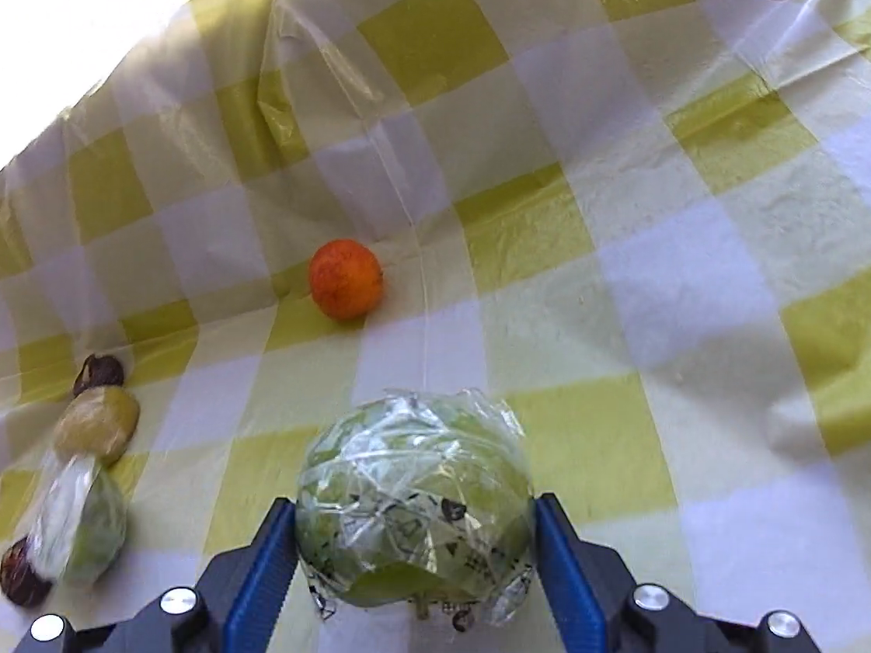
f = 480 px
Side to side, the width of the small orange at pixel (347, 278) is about 3.4 centimetres.
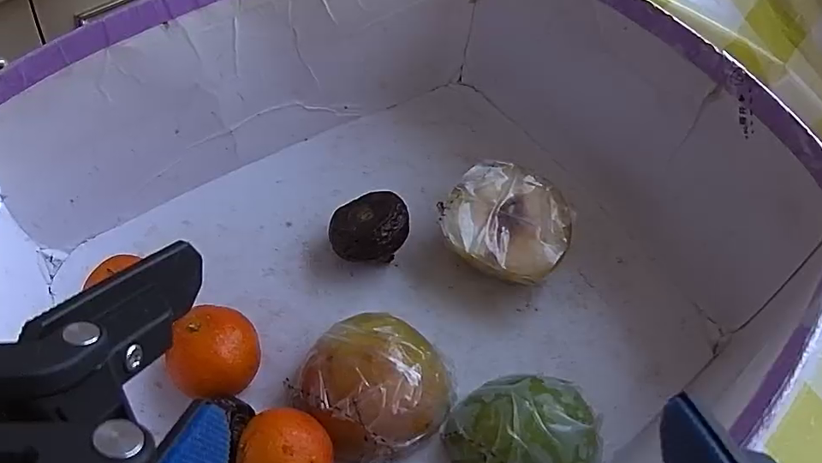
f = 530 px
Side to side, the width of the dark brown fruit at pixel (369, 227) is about 3.8 centimetres.
